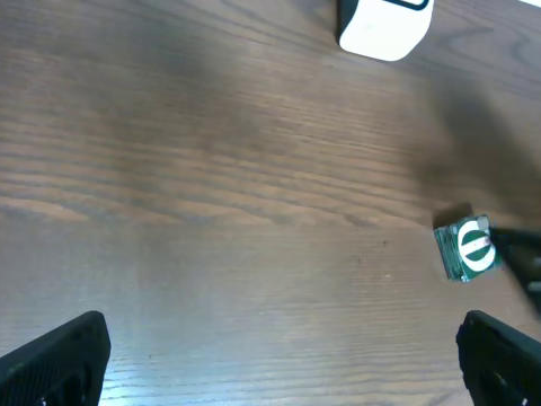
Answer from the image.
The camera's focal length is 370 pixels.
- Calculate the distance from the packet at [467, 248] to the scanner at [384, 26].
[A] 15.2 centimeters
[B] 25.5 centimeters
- B
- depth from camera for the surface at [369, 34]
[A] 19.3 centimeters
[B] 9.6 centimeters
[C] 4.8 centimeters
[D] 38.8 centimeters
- D
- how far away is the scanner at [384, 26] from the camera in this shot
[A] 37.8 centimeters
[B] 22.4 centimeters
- A
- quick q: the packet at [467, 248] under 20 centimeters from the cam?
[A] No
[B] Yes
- A
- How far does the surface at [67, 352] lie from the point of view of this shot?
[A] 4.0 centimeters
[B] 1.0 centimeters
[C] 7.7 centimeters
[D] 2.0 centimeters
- C
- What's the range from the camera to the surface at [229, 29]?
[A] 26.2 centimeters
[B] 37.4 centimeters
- B
